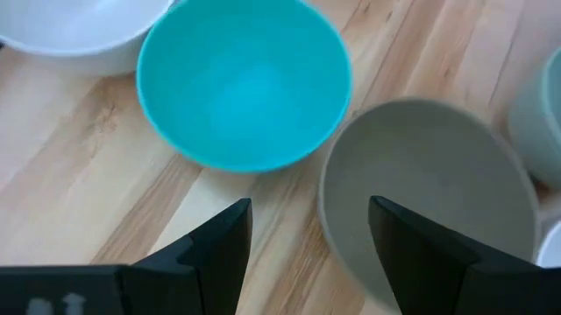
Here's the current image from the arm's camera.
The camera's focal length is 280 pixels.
> The spot at [450, 268] vs the spot at [260, 147]: is the first one farther from the camera?
nope
> The spot at [181, 98] vs the spot at [419, 272]: is the first one farther from the camera?
yep
> The spot at [70, 55] vs the spot at [293, 243]: is the first one farther from the camera?
nope
> Please estimate how far the spot at [181, 98] lies from the spot at [493, 159]. A rough figure will do.
about 10 inches
> How far away does the spot at [493, 159] sit from the point where this was shot? A rough figure will do.
about 8 inches
> How much distance lies between the spot at [293, 243] and the spot at [450, 268], point to point? A rough figure will do.
about 8 inches
